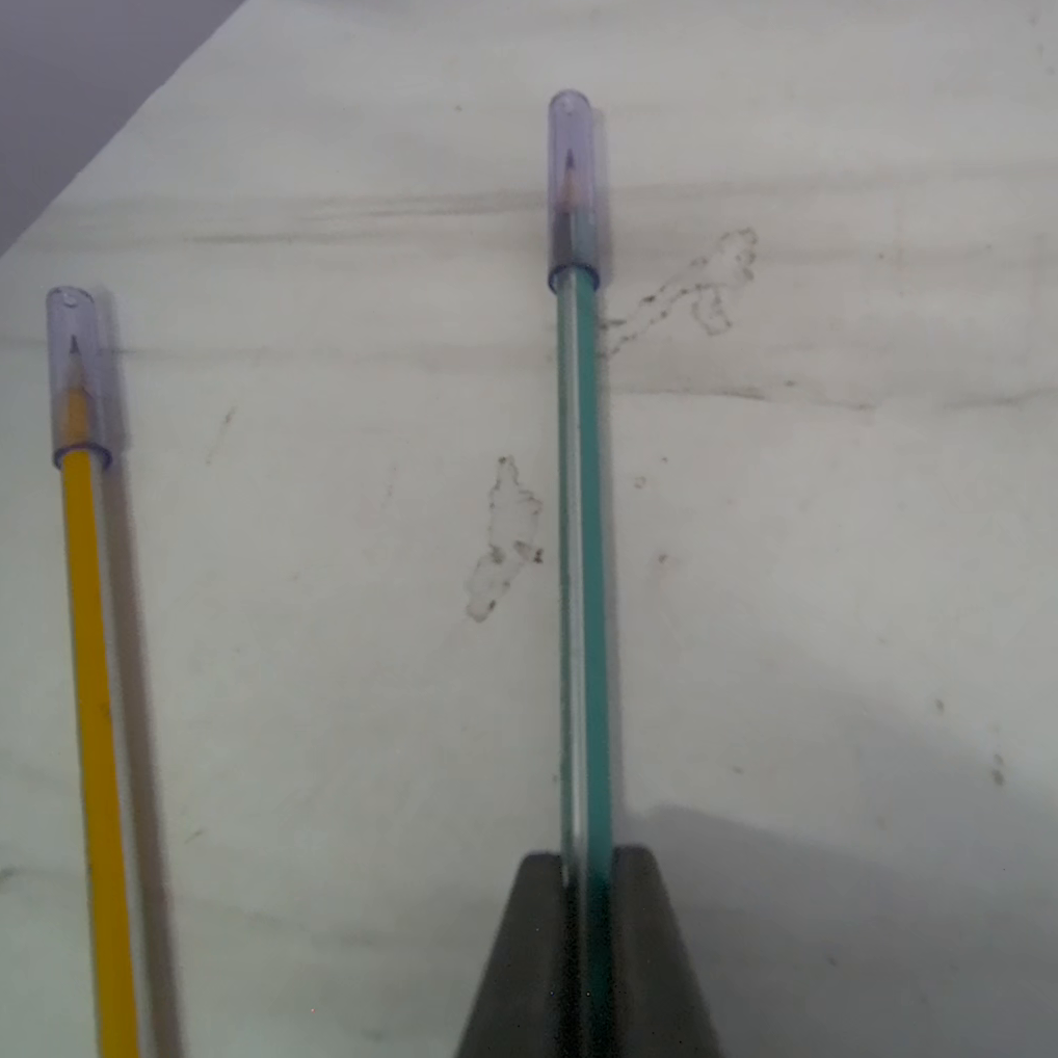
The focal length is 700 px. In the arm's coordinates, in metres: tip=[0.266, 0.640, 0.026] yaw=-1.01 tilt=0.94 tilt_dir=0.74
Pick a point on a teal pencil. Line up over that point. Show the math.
Teal pencil: at (582, 585)
Going straight down, the gripper lands at: (595, 888)
Error right in the picture ≈ -0.001 m
Error up in the picture ≈ 0.042 m
Picture right, in the arm's axes = (cos(yaw), sin(yaw)) = (cos(-1.01), sin(-1.01)) = (0.532, -0.847)
Picture up, in the arm's axes = (-sin(yaw), cos(yaw)) = (0.847, 0.532)
Move = error right × picture right + error up × picture up = -0.001 × (0.532, -0.847) + 0.042 × (0.847, 0.532) = (0.035, 0.023) m
Target = tip + move = (0.266, 0.640) + (0.035, 0.023) = (0.301, 0.663) m
Distance to move = √(0.035² + 0.023²) = 0.042 m
Already lined up (within 0.02 m)? 0.042 ≥ 0.02, so no
